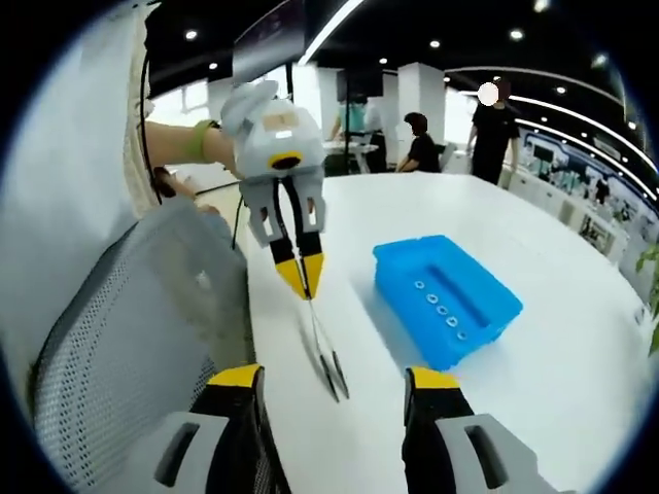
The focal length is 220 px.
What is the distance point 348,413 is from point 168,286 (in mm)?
215

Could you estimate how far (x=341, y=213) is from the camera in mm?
492

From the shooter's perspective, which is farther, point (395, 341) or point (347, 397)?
point (395, 341)

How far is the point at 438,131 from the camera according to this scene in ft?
10.232

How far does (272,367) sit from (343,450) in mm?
106

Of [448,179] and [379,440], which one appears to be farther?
[448,179]

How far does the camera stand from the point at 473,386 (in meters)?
0.159

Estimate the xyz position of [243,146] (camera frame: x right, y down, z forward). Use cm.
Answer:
(-5.9, -7.8, 12.1)

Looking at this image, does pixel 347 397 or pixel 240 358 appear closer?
pixel 347 397

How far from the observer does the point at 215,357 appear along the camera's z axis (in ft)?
0.646

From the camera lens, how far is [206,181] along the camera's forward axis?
355.2 centimetres

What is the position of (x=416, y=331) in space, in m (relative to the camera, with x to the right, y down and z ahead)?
(0.086, 0.069, 0.205)

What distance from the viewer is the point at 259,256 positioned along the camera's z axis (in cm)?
35.7

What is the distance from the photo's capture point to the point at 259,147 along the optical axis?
0.120 m

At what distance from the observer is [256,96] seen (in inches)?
4.50

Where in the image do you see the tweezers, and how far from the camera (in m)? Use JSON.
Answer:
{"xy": [323, 355], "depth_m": 0.206}

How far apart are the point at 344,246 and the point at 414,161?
1.870 metres

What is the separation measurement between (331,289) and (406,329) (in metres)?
0.110
